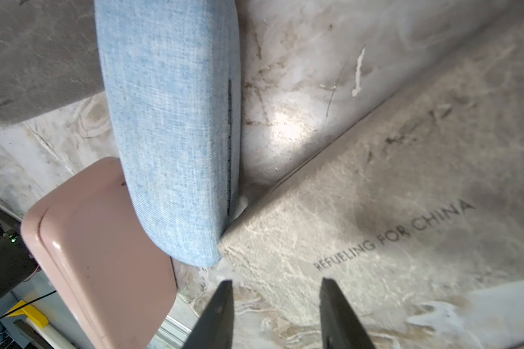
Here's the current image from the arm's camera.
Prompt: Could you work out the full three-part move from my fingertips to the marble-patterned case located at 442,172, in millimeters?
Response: right 47 mm, up 45 mm, forward 4 mm

